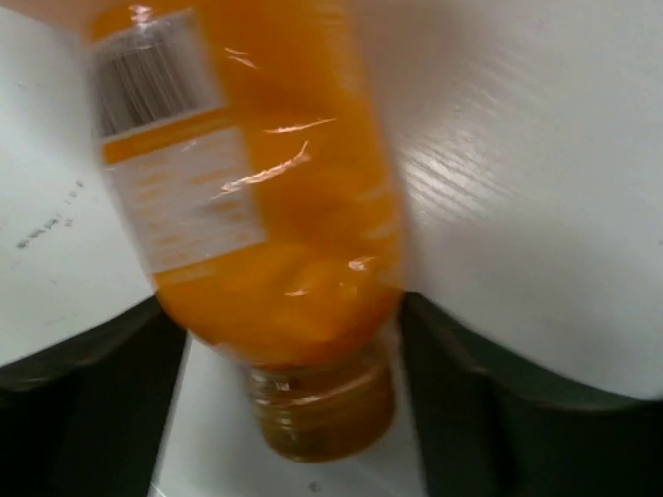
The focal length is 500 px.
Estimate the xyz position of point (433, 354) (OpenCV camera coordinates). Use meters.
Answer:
(0.022, 0.023, 0.108)

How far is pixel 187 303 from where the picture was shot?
0.110 metres

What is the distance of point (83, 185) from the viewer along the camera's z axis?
0.184 m

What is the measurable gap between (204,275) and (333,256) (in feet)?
0.097

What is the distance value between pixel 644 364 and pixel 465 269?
0.179ft

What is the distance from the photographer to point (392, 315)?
0.141m

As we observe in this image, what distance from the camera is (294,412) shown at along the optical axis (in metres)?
0.126

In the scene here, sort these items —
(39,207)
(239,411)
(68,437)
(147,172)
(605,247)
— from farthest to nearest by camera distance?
(39,207)
(239,411)
(605,247)
(147,172)
(68,437)

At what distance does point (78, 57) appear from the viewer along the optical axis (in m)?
0.184

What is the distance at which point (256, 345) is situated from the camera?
112 mm

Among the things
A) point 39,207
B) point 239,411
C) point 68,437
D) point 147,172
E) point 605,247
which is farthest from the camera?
point 39,207

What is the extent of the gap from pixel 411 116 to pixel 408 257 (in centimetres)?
4.4

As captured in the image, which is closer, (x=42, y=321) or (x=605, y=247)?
(x=605, y=247)

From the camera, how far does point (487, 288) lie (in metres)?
0.149

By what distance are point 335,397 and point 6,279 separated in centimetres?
15.2

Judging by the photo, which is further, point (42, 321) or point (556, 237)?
point (42, 321)

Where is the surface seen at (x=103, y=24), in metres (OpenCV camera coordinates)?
(-0.051, -0.050, 0.108)

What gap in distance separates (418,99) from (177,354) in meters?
0.105

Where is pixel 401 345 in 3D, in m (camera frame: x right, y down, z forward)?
(0.021, 0.030, 0.151)

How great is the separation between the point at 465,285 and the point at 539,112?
0.055m

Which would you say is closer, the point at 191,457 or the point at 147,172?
the point at 147,172

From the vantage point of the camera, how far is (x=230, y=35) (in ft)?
0.345

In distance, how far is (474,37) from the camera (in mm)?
149
